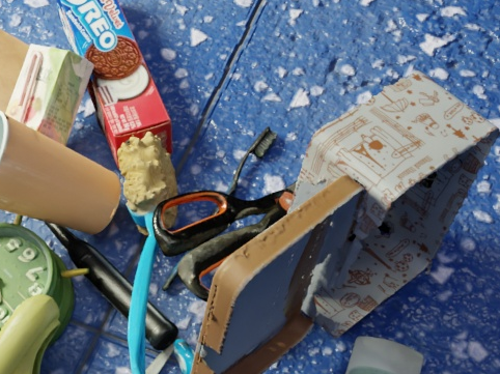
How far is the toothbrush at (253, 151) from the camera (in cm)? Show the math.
Edge pixels: (273, 130), (160, 287)
True size across the line of sight ≈ 17.2 cm
Size in the image = sqrt((273 - 160)^2 + (287 - 130)^2) = 193 px
Focal length ≈ 950 px
Distance from the camera = focal length * true size / size in the image = 950 * 17.2 / 193 = 84.7 cm
